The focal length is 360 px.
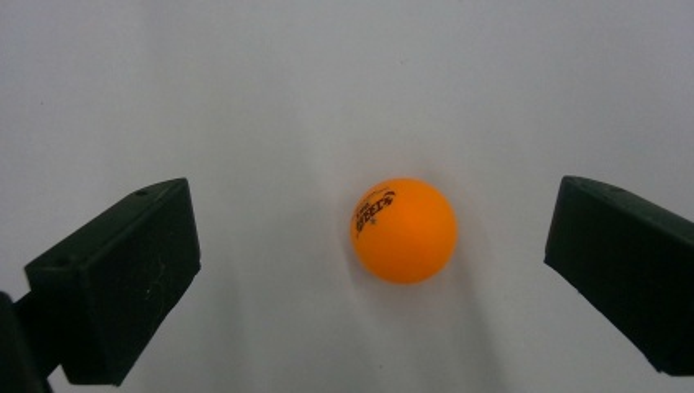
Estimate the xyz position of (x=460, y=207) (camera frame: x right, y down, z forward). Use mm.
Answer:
(50, 5, 156)

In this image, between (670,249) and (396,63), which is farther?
(396,63)

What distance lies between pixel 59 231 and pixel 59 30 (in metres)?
0.107

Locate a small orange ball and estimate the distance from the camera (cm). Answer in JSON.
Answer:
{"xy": [405, 230], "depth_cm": 12.1}

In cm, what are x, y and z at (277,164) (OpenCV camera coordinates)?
(-3.2, -1.5, 16.6)

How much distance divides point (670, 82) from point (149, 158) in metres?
0.243

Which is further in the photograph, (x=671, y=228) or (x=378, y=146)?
(x=378, y=146)

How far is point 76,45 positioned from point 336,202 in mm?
161

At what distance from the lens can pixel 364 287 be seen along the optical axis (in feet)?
0.504

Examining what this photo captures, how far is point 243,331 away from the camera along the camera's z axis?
154 millimetres

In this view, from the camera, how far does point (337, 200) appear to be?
0.527ft

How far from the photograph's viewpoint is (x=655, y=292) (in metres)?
0.063

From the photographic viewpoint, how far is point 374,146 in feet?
0.538

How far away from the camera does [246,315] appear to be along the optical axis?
0.509 feet

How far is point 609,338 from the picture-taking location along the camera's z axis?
143 millimetres

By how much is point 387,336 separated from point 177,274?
0.326 ft

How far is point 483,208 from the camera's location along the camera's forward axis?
15.6 centimetres

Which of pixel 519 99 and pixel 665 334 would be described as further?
pixel 519 99
